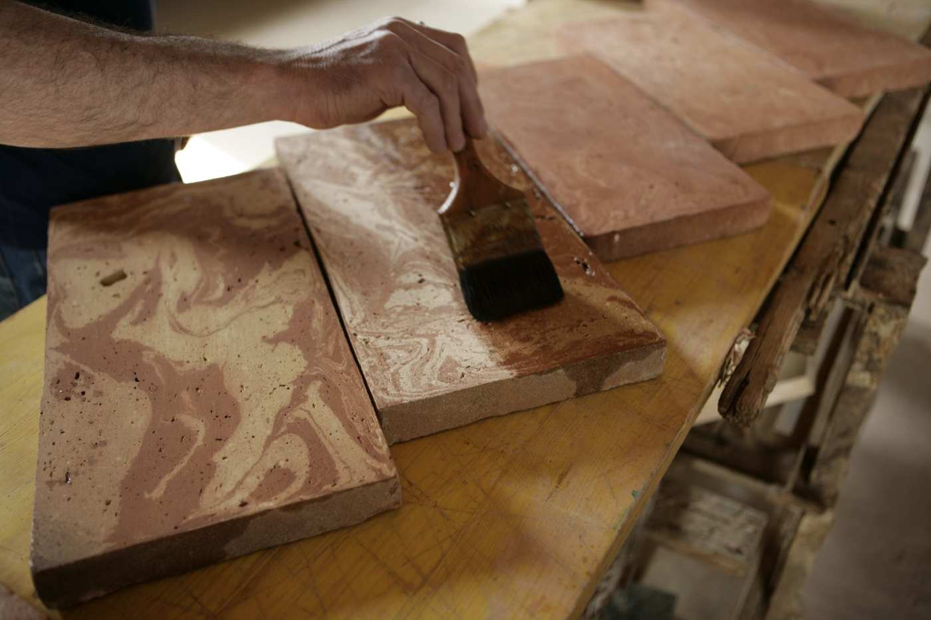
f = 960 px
Need depth of the weathered wooden slat at pixel (822, 254) from the camera. In cm, please. No need to be exact.
87cm
How far off is the paintbrush from whoever took this picture? In cm, please. No need to be exact.
72cm
Depth estimate for the terracotta colored tile at pixel (192, 390), please. In cm, please. No need to be exact.
64cm
Given point (443, 105) and point (673, 4), return the one closer to the camera.
Point (443, 105)
Straight-line distance, the black brush bristles at pixel (510, 285) to the paintbrush at pixel (495, 244)? In cm, please. No need to be exact.
4cm
How far off is the black brush bristles from whoever took this picture? In cm, please. No need to be exact.
70cm
